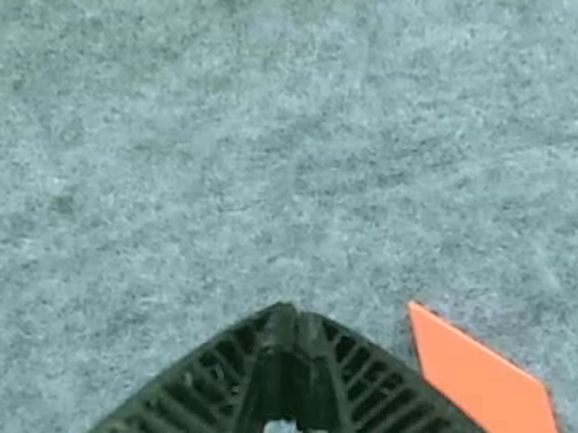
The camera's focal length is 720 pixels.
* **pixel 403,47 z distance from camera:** 7 in
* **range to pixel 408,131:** 7 in
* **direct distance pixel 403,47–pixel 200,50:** 2 in
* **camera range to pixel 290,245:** 7 in
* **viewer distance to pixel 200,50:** 8 in
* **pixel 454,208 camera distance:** 7 in
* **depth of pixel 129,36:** 8 in
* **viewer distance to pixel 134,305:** 7 in
